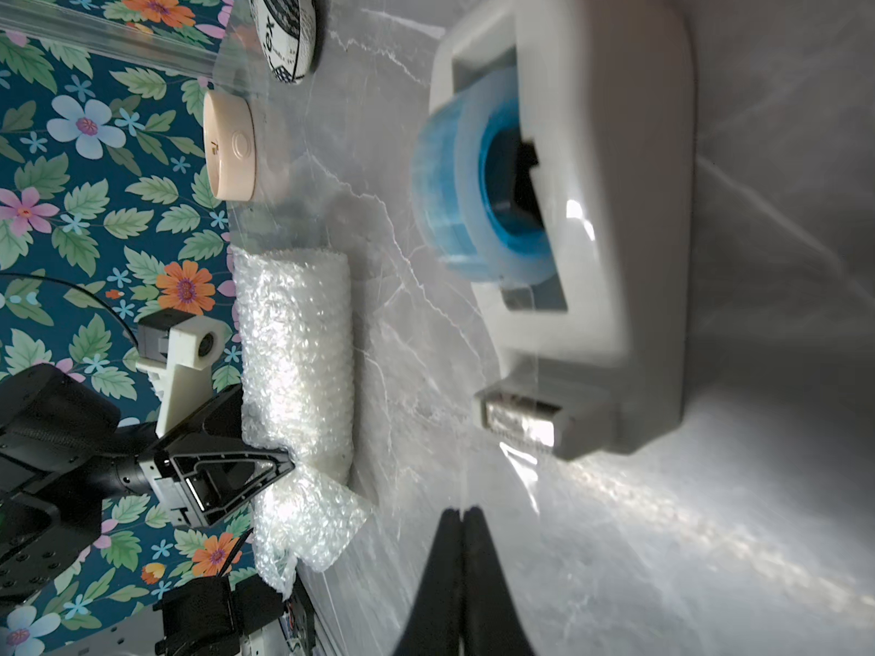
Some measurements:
For alignment with the bubble wrap at x=295, y=285, would you move the gripper left or right?
left

how much further forward from the jaw tips to the bubble wrap at x=295, y=285
Use mm. Number only.
147

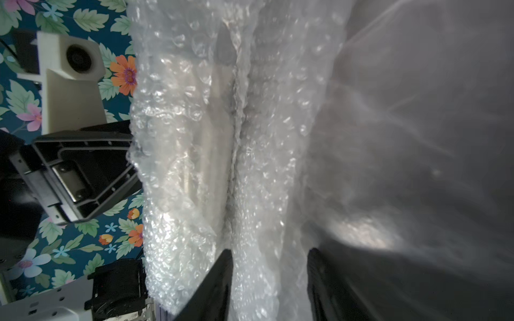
For alignment with the bubble wrap at x=202, y=77, would you move the gripper left or right?
left

how much further forward from the jaw tips to the bubble wrap at x=202, y=77
Use mm. Number only.
35

